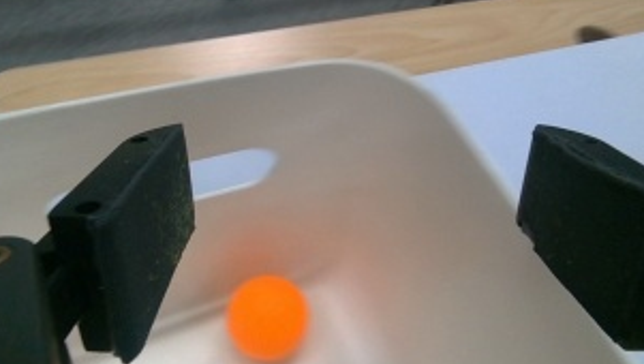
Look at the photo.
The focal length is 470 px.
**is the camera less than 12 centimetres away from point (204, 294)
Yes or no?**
no

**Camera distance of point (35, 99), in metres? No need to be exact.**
Roughly 0.34 metres.

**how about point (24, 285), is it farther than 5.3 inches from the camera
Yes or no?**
no

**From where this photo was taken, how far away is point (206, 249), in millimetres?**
That's 219 millimetres.

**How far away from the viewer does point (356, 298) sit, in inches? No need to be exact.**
10 inches, roughly.

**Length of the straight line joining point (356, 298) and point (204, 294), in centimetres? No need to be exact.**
They're about 8 centimetres apart.

